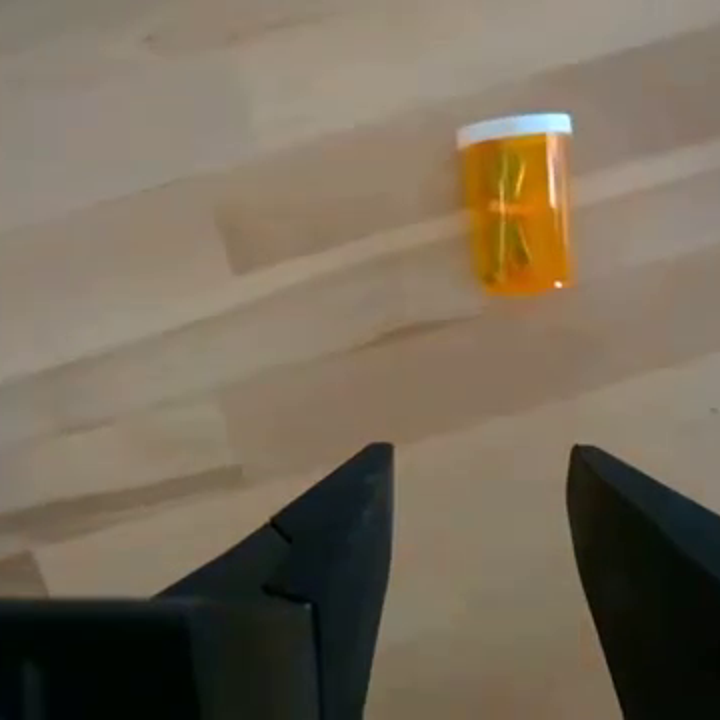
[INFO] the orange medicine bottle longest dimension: 3.0 inches
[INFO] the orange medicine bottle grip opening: 1.8 inches
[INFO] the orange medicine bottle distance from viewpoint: 11.1 inches
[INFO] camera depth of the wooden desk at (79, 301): 11.4 inches
